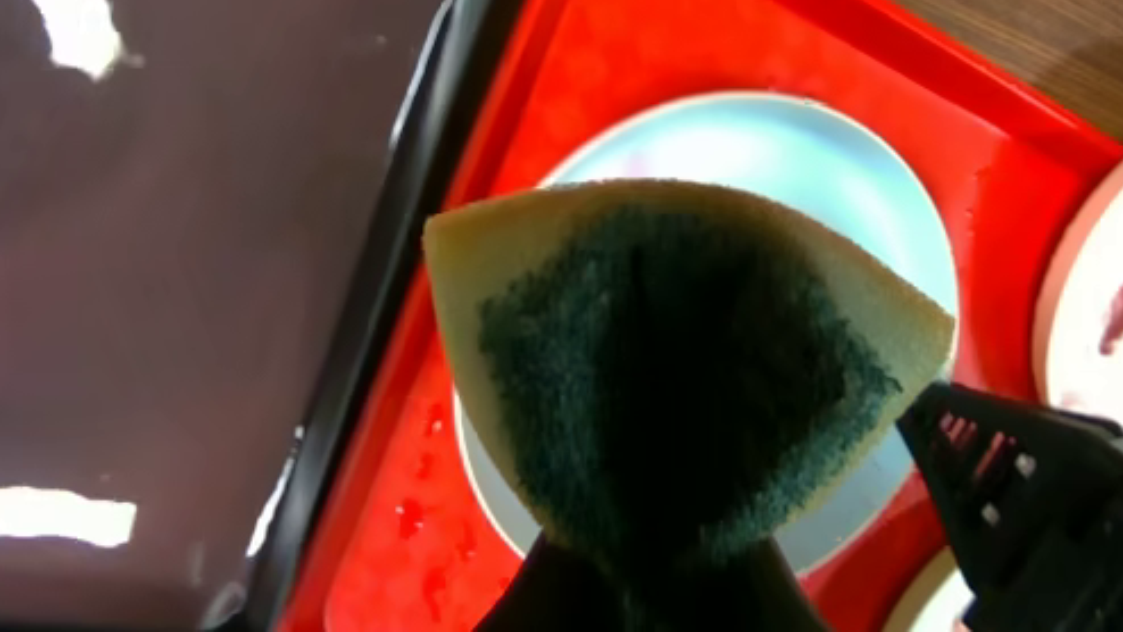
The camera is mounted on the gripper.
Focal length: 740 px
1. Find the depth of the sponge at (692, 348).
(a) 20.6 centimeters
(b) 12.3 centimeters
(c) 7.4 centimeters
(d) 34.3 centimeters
c
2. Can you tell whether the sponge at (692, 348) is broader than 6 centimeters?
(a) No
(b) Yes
a
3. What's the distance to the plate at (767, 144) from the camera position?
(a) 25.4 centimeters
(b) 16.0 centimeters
a
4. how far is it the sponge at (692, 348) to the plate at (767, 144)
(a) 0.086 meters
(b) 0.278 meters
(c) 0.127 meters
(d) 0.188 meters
d
